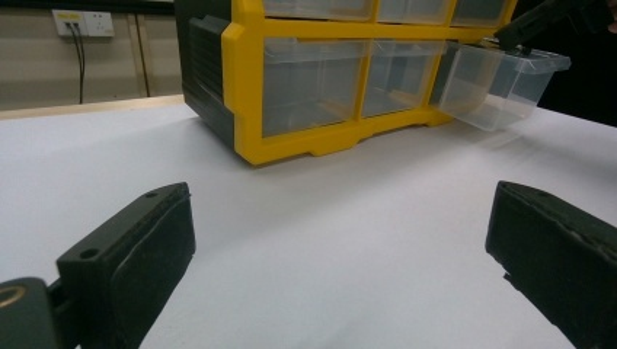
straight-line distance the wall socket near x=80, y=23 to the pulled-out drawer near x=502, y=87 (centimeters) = 132
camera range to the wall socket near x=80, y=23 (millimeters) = 1085
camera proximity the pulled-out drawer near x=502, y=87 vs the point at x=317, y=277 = point at x=317, y=277
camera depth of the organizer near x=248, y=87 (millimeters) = 229
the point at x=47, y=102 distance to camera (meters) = 1.15
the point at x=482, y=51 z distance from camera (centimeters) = 33
